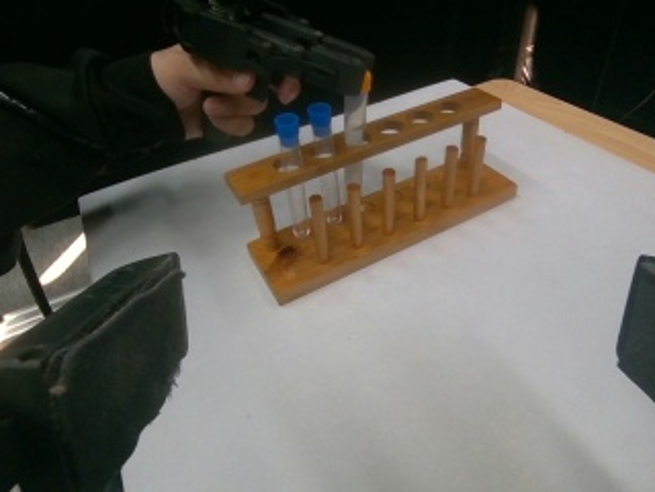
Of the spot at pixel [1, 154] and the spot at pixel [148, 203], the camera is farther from the spot at pixel [148, 203].
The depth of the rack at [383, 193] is 33.8 centimetres.
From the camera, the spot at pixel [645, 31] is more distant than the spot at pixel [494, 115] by 65.3 centimetres.
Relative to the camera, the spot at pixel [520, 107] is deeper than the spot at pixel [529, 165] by 13.5 centimetres.
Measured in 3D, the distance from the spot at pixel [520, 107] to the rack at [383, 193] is 35.3 centimetres.
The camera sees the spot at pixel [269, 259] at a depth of 35.8 centimetres.
